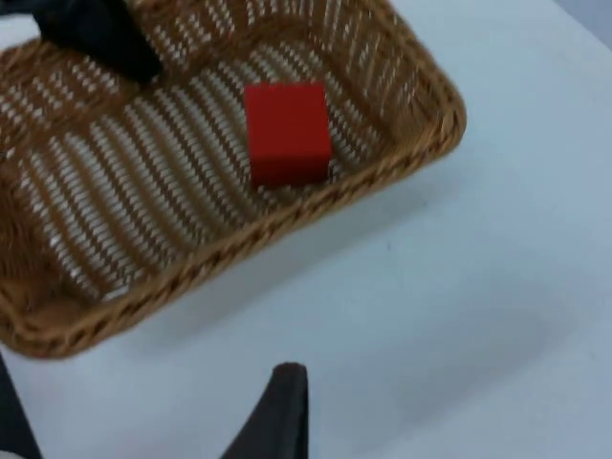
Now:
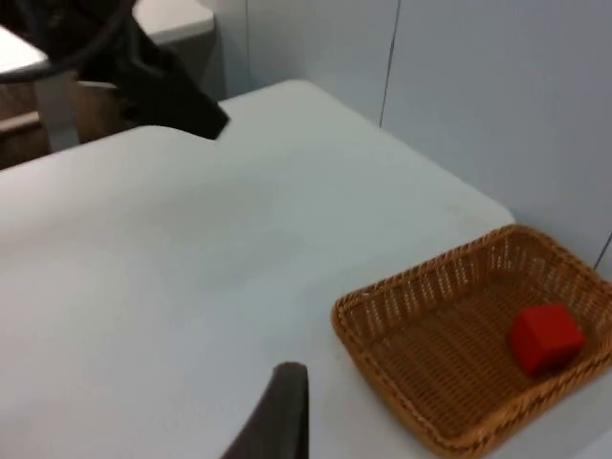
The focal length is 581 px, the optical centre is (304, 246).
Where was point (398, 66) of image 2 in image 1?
out of view
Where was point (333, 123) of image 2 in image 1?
out of view
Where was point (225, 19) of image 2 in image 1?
out of view
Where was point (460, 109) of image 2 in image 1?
out of view
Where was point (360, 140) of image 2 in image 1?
out of view
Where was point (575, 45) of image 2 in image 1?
out of view
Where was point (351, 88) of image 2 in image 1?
out of view
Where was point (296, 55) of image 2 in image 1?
out of view
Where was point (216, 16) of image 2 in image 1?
out of view
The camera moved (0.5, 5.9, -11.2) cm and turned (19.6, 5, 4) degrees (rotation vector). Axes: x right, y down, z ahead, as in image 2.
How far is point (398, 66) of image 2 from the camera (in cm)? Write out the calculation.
In image 1: out of view, so can't triangulate
Depth by eye ≈ 91.0 cm
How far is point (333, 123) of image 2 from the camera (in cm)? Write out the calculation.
In image 1: out of view, so can't triangulate
Depth by eye ≈ 99.3 cm
